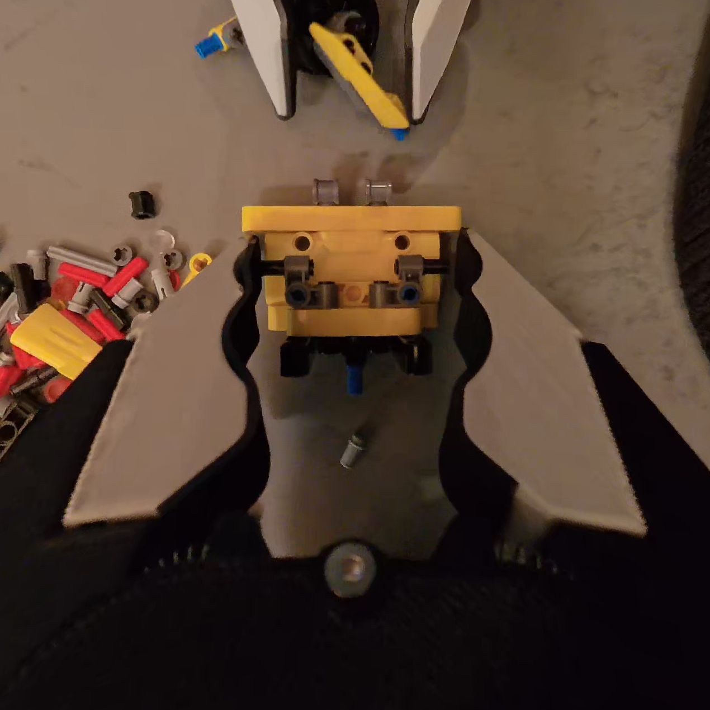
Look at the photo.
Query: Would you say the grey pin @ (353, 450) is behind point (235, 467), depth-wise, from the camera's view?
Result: Yep.
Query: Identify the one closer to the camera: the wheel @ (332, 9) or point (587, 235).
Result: The closer one is the wheel @ (332, 9).
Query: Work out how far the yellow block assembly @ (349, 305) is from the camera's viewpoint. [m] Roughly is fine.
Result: Roughly 0.13 metres from the viewpoint.
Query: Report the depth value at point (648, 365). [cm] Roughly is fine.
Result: Depth: 16 centimetres.
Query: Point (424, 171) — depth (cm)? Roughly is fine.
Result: That's 15 centimetres.
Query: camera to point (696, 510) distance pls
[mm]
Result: It's 66 millimetres away.
